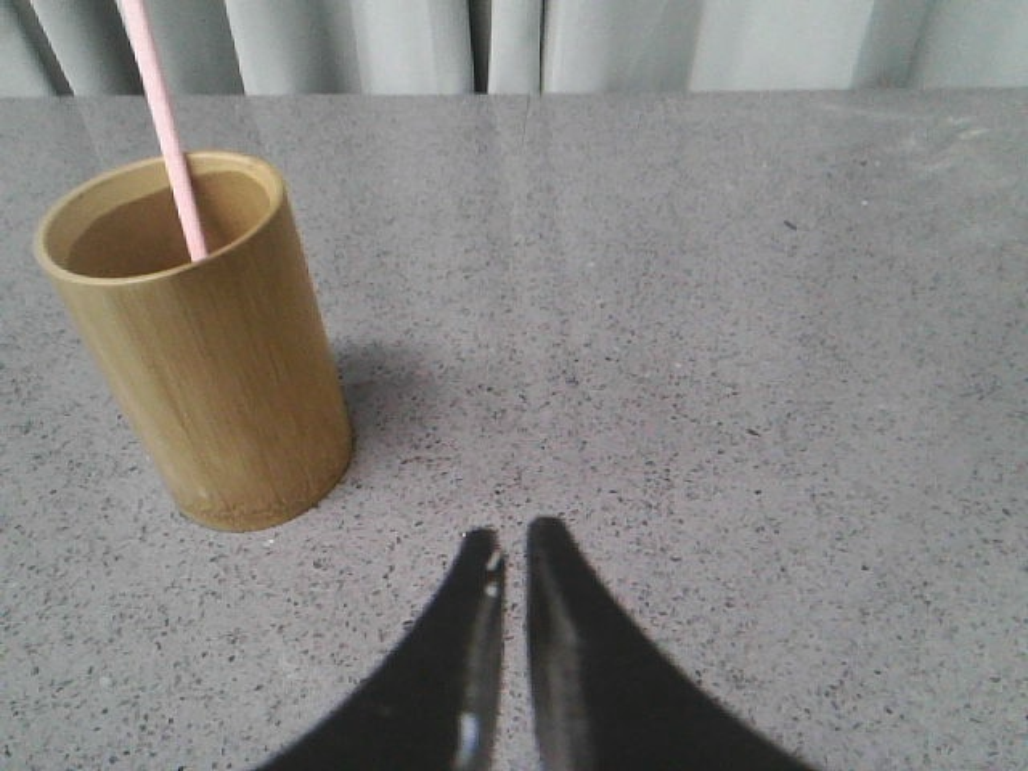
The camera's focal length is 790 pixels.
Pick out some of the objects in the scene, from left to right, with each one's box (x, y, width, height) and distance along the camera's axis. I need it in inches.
- brown cup: [35, 151, 317, 381]; 10.3 in
- pink straw: [122, 0, 85, 262]; 10.4 in

